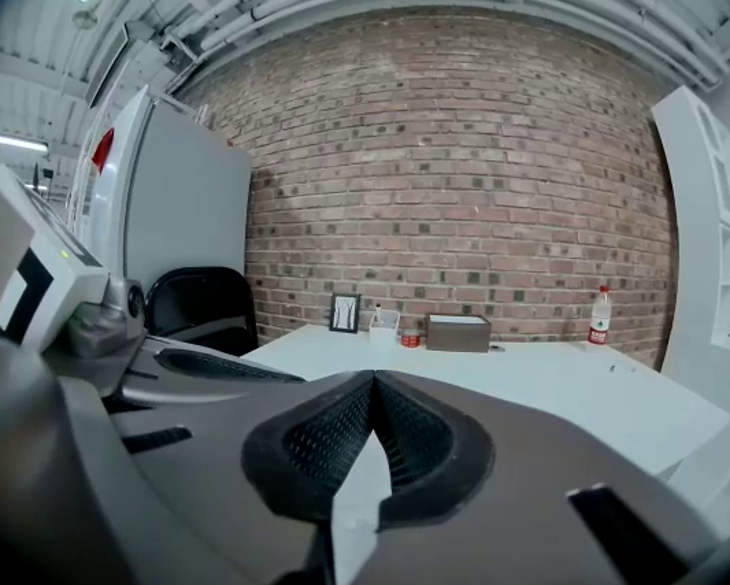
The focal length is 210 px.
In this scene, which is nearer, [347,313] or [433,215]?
[433,215]

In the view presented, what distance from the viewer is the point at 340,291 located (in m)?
0.81

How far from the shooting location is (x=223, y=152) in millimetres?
613

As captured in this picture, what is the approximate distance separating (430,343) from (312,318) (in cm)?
49.1

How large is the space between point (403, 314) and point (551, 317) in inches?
22.34

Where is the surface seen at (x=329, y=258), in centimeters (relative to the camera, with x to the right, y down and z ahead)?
(-14.3, -13.5, 80.9)

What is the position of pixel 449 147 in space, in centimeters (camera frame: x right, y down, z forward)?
(31.3, -53.8, 62.1)

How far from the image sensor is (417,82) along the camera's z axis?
0.60 metres

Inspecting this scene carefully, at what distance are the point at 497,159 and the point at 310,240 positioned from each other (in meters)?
0.80

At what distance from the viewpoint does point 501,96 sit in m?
0.52

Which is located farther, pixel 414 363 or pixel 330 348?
pixel 330 348

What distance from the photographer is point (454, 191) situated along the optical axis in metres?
0.65

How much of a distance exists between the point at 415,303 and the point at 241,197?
2.758ft

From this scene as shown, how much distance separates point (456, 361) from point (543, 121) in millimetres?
982

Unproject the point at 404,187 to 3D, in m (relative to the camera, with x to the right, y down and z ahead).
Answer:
(0.144, -0.388, 0.691)

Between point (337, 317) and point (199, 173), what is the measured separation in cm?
73.1

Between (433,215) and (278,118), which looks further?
(278,118)

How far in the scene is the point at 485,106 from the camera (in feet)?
1.80

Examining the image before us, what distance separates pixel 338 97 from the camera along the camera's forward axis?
0.70 m

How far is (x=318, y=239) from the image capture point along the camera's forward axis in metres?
0.81

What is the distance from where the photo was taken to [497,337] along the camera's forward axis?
26.40 inches
